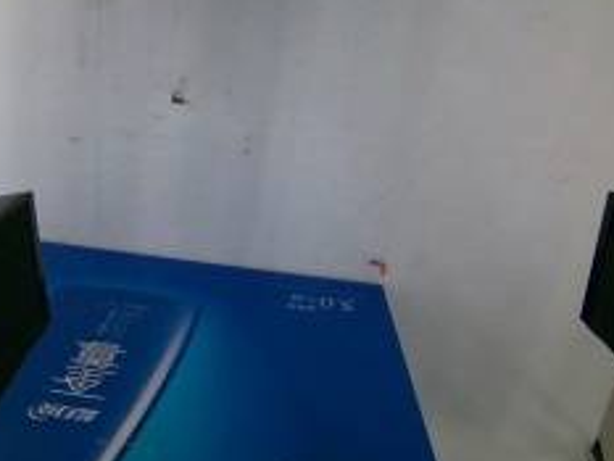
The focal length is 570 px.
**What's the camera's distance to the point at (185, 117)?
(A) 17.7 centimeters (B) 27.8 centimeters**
B

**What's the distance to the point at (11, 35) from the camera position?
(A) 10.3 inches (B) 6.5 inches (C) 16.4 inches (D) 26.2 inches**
A

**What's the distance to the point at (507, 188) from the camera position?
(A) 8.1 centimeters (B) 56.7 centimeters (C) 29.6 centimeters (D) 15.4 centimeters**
C

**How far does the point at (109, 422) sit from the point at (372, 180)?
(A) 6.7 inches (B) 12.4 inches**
A

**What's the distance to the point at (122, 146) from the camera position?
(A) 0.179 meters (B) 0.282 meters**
B

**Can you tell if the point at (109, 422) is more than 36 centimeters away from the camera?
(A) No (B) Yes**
A

